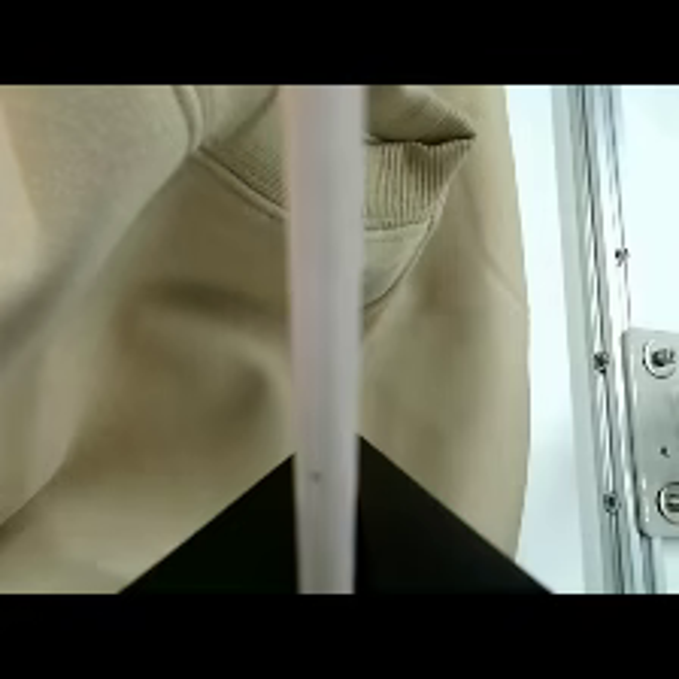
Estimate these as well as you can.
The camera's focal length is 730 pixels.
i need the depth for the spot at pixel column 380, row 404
approximately 29.4 cm
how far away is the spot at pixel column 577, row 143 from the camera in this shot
approximately 39.2 cm
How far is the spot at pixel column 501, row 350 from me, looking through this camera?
approximately 31.2 cm
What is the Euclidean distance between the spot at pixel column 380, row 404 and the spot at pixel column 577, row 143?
approximately 20.2 cm
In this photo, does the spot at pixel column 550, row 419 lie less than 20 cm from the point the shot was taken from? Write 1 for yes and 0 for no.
0
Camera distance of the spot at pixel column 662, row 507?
approximately 34.1 cm
